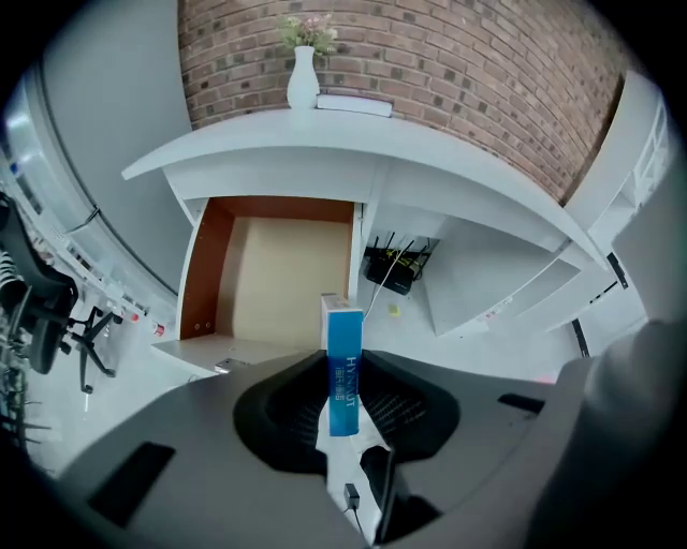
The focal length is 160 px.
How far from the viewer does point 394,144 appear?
11.1 centimetres

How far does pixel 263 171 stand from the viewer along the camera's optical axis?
0.158 metres

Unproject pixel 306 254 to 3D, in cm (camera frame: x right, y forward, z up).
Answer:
(-8.5, 35.7, 4.4)

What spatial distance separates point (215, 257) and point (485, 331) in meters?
1.386

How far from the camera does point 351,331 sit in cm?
9.5

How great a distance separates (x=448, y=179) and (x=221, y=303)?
1.559 ft

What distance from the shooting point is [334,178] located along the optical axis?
0.562ft

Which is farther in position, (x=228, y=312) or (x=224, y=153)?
(x=228, y=312)

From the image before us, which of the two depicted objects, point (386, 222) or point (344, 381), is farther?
point (386, 222)

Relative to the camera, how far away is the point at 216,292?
1.060 feet

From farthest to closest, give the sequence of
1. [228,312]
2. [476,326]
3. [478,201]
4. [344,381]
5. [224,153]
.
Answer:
1. [476,326]
2. [228,312]
3. [478,201]
4. [224,153]
5. [344,381]

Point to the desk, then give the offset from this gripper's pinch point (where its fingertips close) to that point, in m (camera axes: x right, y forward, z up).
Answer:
(353, 145), offset (0.000, 0.002, 0.159)

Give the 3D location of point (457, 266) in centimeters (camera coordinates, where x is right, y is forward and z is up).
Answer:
(55.2, 69.9, 3.8)

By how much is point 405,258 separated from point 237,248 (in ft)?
3.105

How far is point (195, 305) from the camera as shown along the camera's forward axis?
0.848 feet

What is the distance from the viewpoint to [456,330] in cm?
79.1

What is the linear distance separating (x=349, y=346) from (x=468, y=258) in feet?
2.557

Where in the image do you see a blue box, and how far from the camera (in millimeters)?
(345,332), 94 millimeters

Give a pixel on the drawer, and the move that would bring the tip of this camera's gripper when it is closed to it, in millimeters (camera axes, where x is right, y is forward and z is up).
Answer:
[204, 282], offset (-304, 174, 36)

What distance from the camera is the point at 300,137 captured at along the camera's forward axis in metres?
0.108
